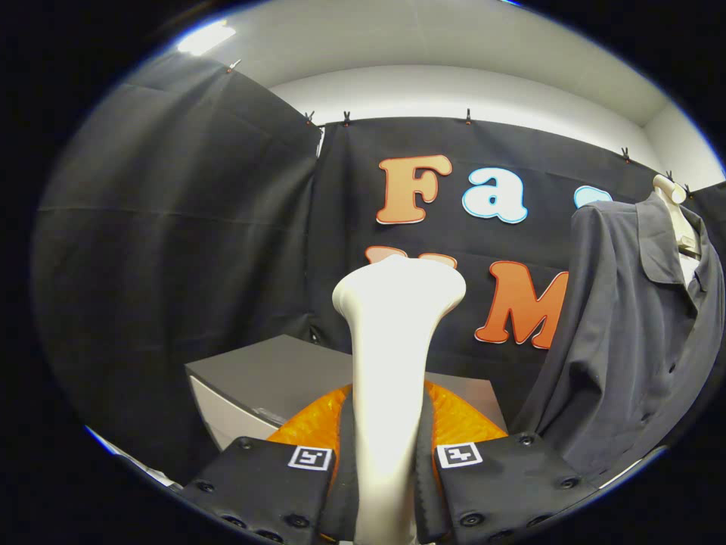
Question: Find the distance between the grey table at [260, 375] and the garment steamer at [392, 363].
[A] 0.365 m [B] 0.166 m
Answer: [A] 0.365 m

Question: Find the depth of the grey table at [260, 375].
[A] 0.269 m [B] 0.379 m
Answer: [B] 0.379 m

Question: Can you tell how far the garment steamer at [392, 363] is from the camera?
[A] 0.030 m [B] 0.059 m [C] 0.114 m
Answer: [C] 0.114 m

